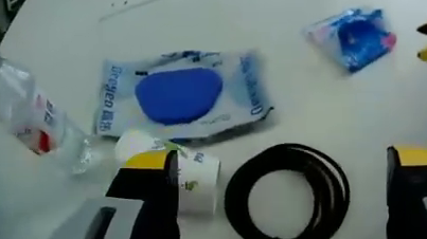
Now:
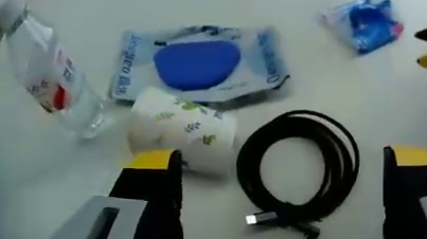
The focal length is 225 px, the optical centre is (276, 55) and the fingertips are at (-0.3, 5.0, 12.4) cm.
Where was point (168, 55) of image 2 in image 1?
[150, 86]
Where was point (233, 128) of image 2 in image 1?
[215, 170]
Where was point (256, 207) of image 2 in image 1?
out of view
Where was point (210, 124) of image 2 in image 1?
[191, 169]
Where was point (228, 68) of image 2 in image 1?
[210, 99]
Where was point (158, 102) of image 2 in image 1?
[136, 148]
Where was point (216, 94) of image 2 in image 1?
[199, 129]
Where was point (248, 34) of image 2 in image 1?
[230, 59]
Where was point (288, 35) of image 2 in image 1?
[274, 56]
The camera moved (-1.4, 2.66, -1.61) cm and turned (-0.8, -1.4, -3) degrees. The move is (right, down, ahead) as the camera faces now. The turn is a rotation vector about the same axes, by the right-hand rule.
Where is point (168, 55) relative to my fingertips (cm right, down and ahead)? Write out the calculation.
Same point in image 1: (150, 86)
Lens distortion: too large to triangulate
Estimated depth ≈ 26.2 cm
Right of the camera ≈ -13.6 cm
Down from the camera ≈ -0.1 cm
Offset = (right, down, depth) - fingertips = (-13.6, -0.1, 26.2) - (-0.3, 5.0, 12.4) = (-13.3, -5.1, 13.8) cm
Between the fingers? no
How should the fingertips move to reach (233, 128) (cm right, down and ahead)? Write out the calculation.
Same point in image 1: (215, 170)
Lens distortion: too large to triangulate
Estimated depth ≈ 16.8 cm
Right of the camera ≈ -3.3 cm
Down from the camera ≈ 5.7 cm
Offset = (right, down, depth) - fingertips = (-3.3, 5.7, 16.8) - (-0.3, 5.0, 12.4) = (-3.0, 0.7, 4.4) cm
Between the fingers? no
